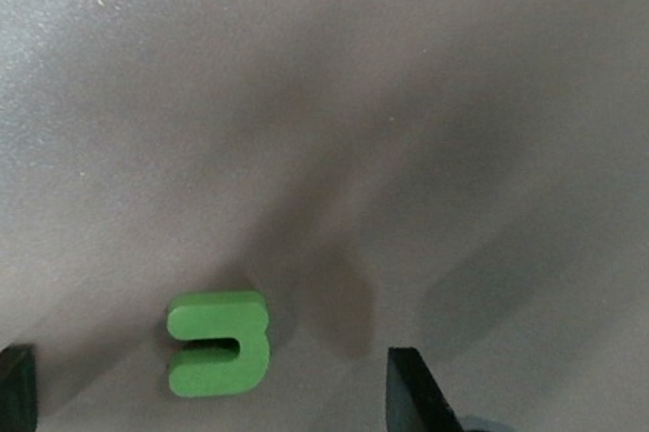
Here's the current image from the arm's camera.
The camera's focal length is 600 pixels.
end effector move to the green arch-shaped letter (L/R, U/D, F/B): 0.2cm right, 1.1cm up and 1.5cm back
